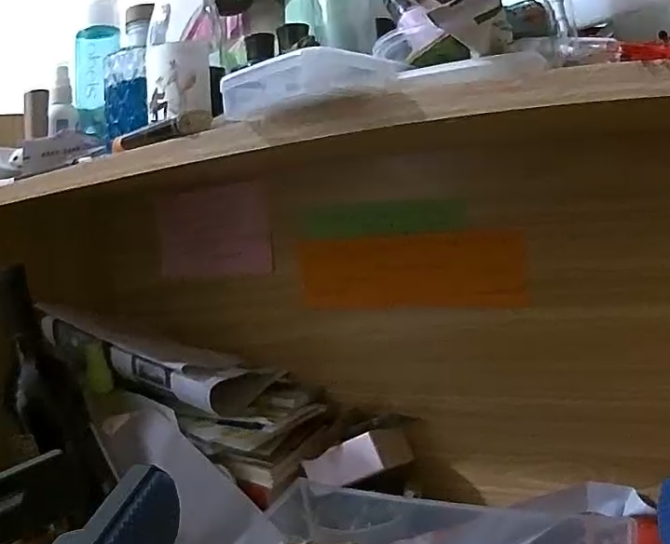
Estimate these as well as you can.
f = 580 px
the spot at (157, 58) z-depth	13 inches.
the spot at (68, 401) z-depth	17 inches.
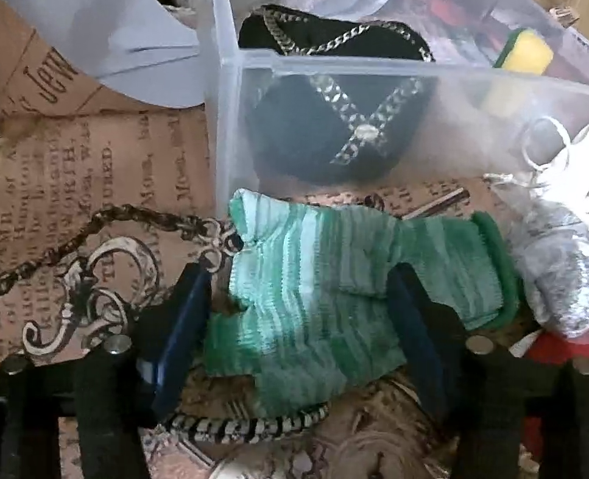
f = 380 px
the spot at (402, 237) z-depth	5 inches.
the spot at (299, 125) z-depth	5 inches.
